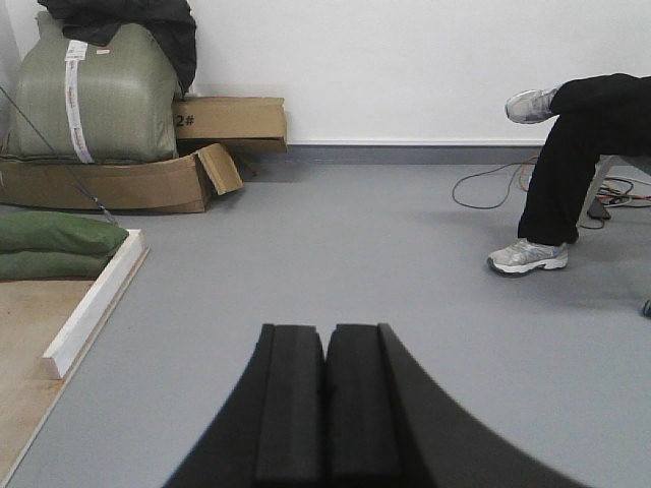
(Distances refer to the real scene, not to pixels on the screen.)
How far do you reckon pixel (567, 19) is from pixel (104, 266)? 7.1 ft
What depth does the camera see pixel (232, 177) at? 7.4 ft
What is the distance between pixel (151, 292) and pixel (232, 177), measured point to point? 2.5 ft
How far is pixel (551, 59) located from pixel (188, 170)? 5.6 ft
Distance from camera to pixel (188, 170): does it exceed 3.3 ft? yes
